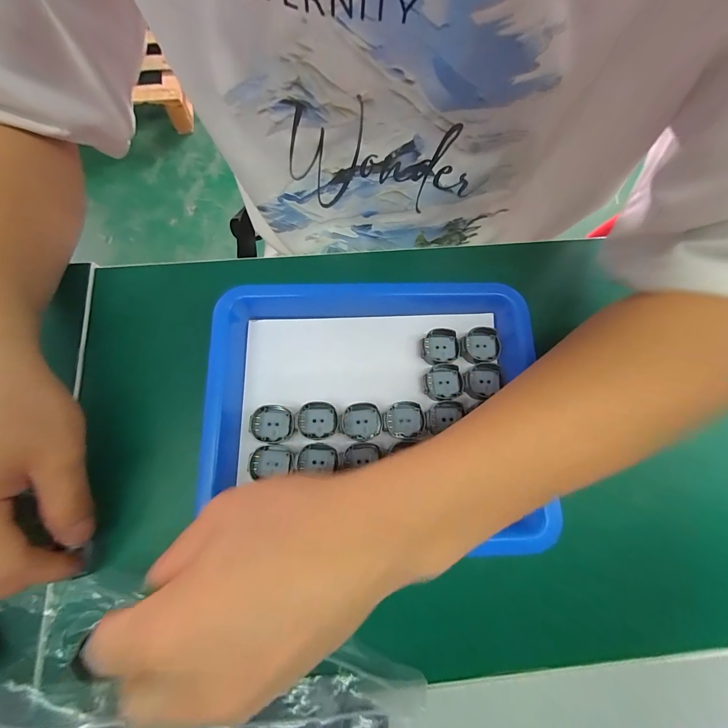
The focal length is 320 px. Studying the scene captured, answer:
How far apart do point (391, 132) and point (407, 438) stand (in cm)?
20.2

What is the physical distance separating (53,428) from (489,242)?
329 millimetres

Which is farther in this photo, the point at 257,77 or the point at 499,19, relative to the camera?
the point at 257,77

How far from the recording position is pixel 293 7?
0.510 ft

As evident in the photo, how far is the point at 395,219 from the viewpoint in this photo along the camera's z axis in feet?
0.876

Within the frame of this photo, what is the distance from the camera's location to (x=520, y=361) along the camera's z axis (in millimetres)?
222

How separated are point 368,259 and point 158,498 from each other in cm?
25.0

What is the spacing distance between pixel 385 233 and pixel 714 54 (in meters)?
0.194

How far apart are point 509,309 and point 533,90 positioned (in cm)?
12.2

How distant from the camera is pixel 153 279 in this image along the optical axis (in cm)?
27.1

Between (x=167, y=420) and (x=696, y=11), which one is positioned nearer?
(x=696, y=11)

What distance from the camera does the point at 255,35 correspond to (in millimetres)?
169

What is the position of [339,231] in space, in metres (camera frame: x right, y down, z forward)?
(-0.021, -0.112, 0.274)

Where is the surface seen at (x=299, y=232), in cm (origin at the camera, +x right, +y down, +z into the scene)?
(-5.4, -11.0, 27.0)

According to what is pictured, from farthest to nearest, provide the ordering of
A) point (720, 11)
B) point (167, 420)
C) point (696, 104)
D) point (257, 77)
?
1. point (167, 420)
2. point (257, 77)
3. point (696, 104)
4. point (720, 11)

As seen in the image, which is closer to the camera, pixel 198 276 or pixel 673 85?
pixel 673 85

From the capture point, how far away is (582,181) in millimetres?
215

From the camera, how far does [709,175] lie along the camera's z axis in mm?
144

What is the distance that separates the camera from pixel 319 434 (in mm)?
217

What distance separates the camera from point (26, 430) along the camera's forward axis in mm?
162

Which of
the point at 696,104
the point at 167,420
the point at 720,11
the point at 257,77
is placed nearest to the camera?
the point at 720,11

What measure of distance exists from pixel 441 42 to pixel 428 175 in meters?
0.076

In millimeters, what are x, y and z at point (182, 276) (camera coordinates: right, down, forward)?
(-157, -75, 279)
